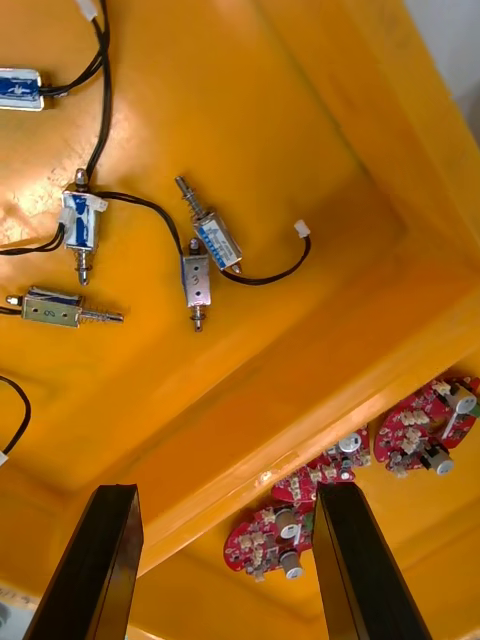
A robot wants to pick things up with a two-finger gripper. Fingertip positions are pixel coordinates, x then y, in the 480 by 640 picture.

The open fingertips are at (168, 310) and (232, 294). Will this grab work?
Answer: Yes

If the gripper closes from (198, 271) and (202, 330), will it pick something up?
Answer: No

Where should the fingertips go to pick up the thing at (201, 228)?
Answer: [[160, 265], [256, 245]]

